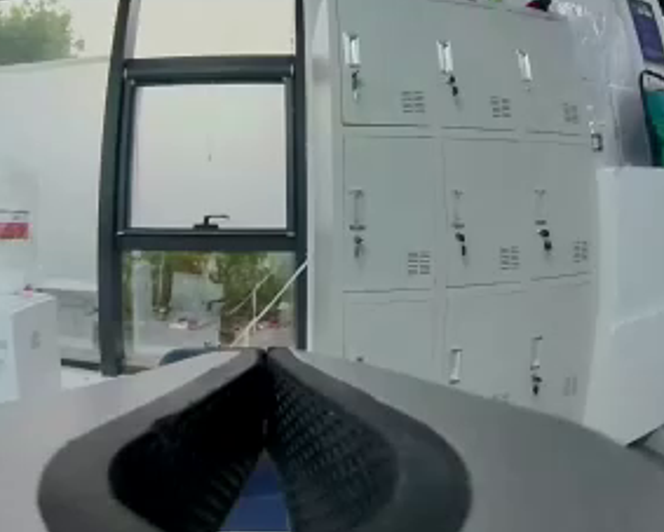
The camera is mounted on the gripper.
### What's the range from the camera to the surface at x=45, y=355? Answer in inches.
43.9 inches from the camera.

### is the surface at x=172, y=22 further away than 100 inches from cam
no

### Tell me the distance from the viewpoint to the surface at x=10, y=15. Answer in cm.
Roughly 126.7 centimeters from the viewpoint.

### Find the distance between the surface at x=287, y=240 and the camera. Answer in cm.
Roughly 169.1 centimeters.

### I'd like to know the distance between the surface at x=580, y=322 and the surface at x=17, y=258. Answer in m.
Close to 1.966 meters.

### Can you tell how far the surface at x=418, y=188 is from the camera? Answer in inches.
It's 39.3 inches away.

